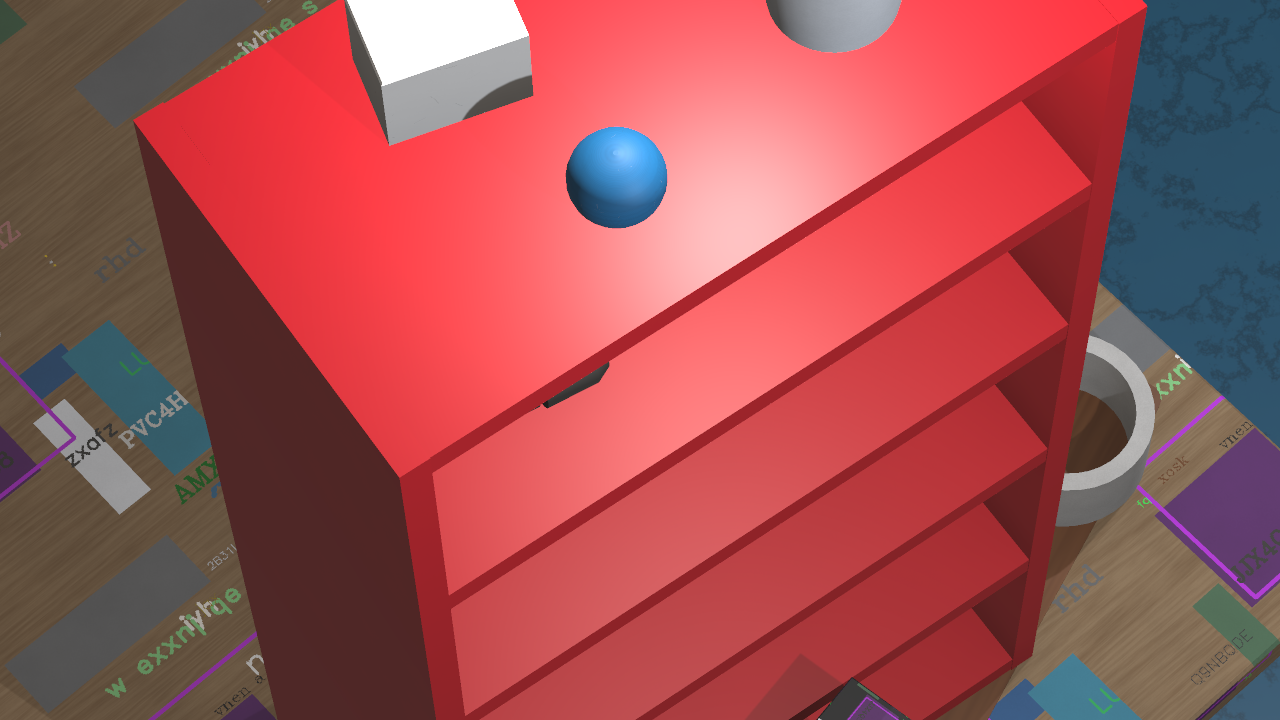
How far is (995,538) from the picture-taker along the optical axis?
7.305 feet

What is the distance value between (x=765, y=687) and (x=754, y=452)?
0.882 feet

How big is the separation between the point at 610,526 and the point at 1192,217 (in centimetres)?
136.2

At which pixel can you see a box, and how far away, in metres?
(438, 60), 1.680 metres

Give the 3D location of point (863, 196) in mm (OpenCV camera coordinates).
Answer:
(89, -65, 1718)

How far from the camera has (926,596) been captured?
2.21m

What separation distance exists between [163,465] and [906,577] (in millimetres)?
452

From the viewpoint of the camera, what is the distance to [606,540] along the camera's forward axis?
193.5 centimetres

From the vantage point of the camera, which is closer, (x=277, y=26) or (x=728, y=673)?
(x=728, y=673)

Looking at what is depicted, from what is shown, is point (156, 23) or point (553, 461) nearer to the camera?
point (553, 461)

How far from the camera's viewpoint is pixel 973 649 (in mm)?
2344

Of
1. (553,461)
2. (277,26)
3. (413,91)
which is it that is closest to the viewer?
(413,91)

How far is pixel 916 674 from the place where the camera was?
2338 millimetres

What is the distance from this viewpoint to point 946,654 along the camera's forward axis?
2343 mm

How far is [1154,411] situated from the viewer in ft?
7.77

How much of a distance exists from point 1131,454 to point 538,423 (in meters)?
0.63

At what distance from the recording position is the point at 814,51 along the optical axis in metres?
1.74

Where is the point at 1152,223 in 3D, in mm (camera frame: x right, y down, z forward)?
(381, -102, 3218)
